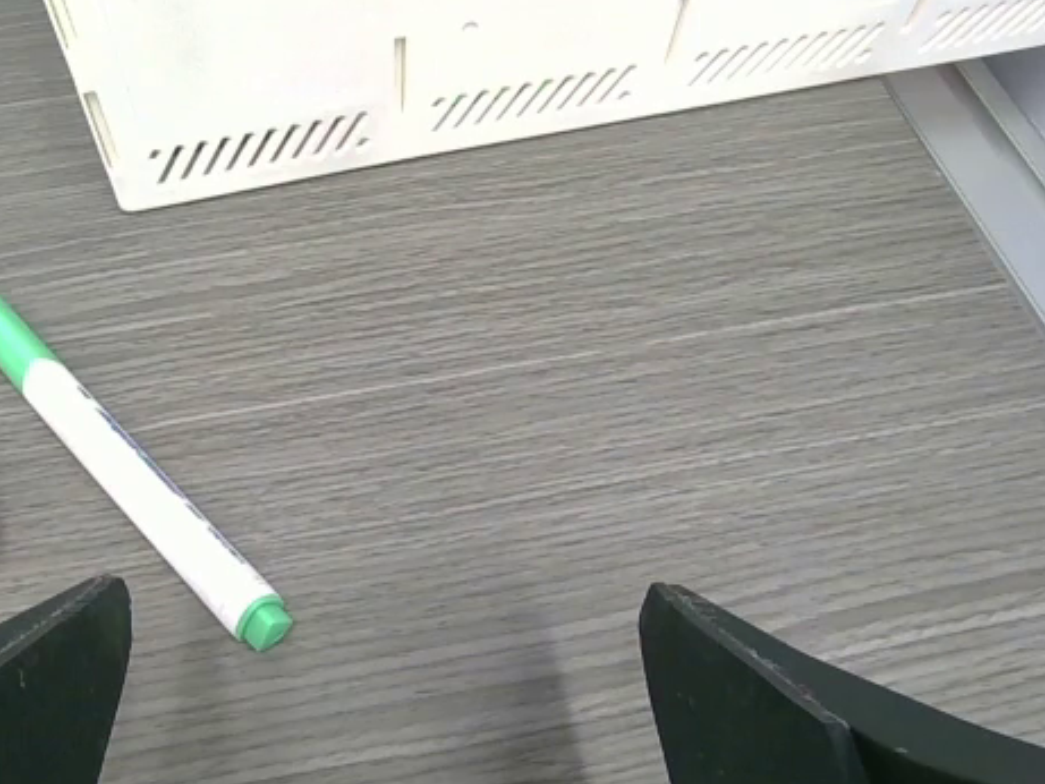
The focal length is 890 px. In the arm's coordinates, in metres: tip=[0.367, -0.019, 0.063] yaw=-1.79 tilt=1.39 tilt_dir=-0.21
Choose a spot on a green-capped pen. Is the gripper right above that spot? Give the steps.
Green-capped pen: pixel (132, 476)
Where the gripper would land: (385, 696)
Offset right in the picture ≈ -0.059 m
Offset up in the picture ≈ 0.048 m
Picture right, in the arm's axes = (cos(yaw), sin(yaw)) = (cos(-1.79), sin(-1.79)) = (-0.217, -0.976)
Picture up, in the arm's axes = (-sin(yaw), cos(yaw)) = (0.976, -0.217)
Move = offset right · picture right + offset up · picture up = -0.059 · (-0.217, -0.976) + 0.048 · (0.976, -0.217) = (0.060, 0.047) m
Goal = tip + move = (0.367, -0.019) + (0.060, 0.047) = (0.427, 0.028) m
Distance to move = √(0.060² + 0.047²) = 0.076 m
Lined up (within 0.02 m)? 0.076 ≥ 0.02, so no
